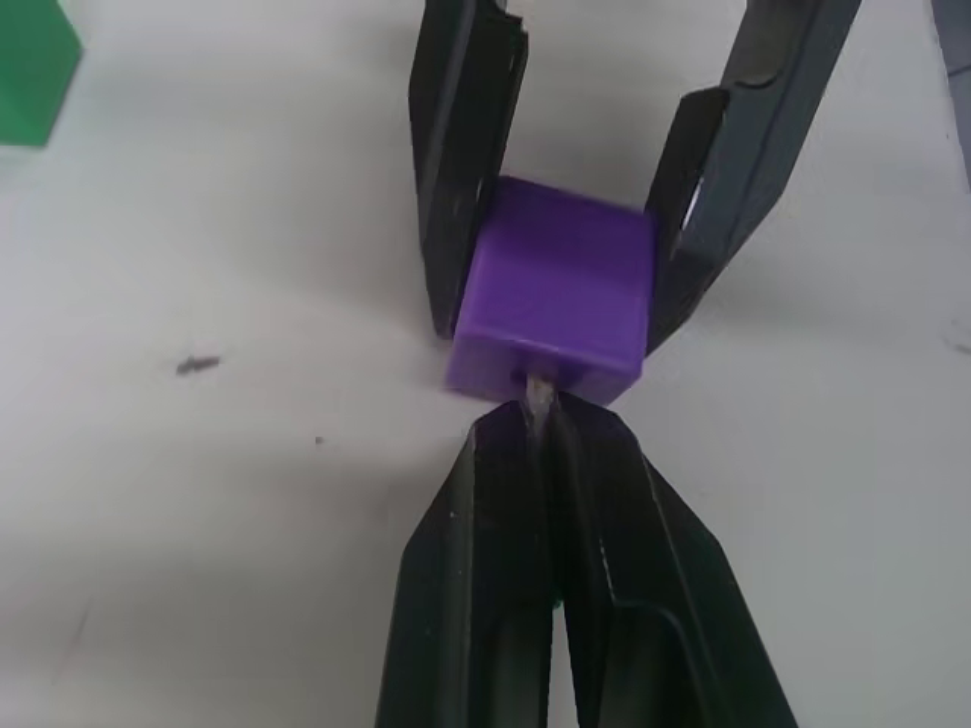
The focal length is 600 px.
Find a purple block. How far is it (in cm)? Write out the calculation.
Pixel: (557, 288)
Endpoints: (468, 281), (647, 325)
Apparent size = sqrt((647 - 468)**2 + (325 - 281)**2) = 184 px
True size ~ 2.9 cm
Depth = focal length * true size / apparent size = 600 * 2.9 / 184 = 9.5 cm
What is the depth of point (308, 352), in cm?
11.2
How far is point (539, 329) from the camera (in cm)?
9.0
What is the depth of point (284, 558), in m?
0.10
